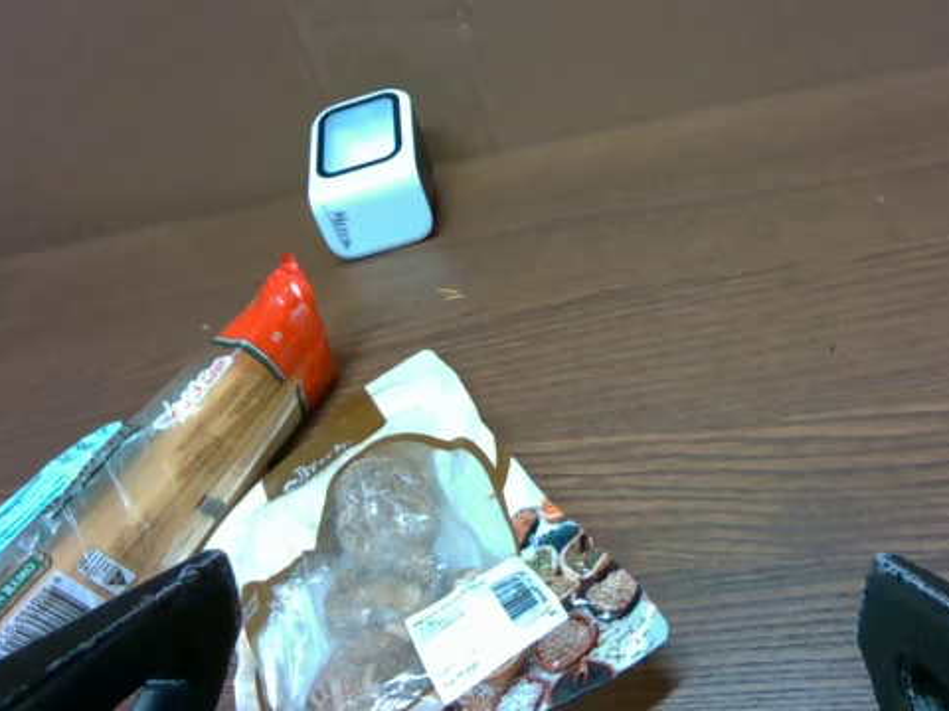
Prompt: Were the printed barcode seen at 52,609 moved across to the gripper's other side, would it appear left of the gripper in the image?
Response: No.

Prompt: If the printed barcode were in the middle of the frame, which direction, right or left, would the camera turn to put the packet seen at 435,595 there instead?
Response: Right.

